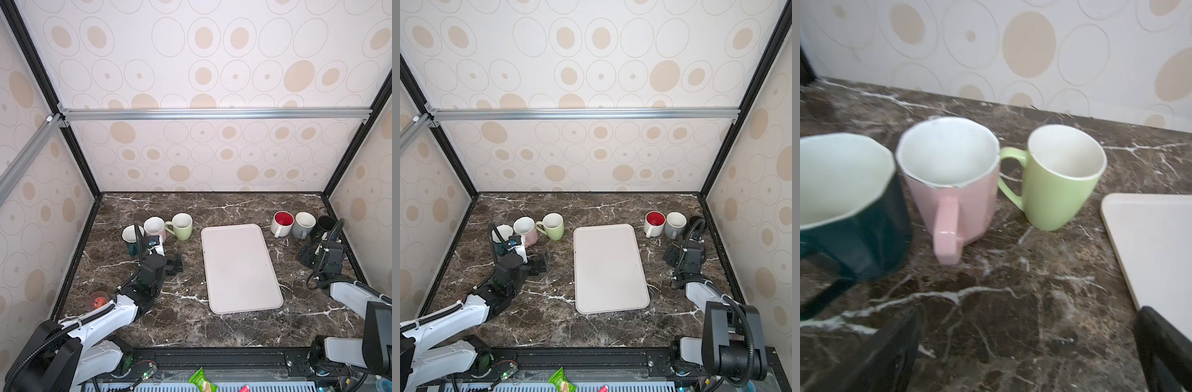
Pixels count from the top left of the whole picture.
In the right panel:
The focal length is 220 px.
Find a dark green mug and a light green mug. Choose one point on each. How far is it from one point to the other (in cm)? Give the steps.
Dark green mug: pixel (827, 203), depth: about 18.9 cm
Light green mug: pixel (1057, 183), depth: about 20.7 cm
Gap in the image plane: about 20.2 cm
Depth gap = 20.7 - 18.9 = 1.8 cm
Distance = sqrt(gap in the image plane^2 + depth gap^2) = sqrt(20.2^2 + 1.8^2) = 20.3 cm
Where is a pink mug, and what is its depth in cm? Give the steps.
Position in the image: (953, 189)
Edge pixels: (914, 202), (999, 168)
Apparent span = sqrt((999 - 914)^2 + (202 - 168)^2) = 92 px
Actual span: about 7.4 cm
Depth = focal length * actual span / apparent span = 220 * 7.4 / 92 = 17.7 cm
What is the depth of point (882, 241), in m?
0.167
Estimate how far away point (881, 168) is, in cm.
18.3
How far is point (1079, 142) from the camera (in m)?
0.256
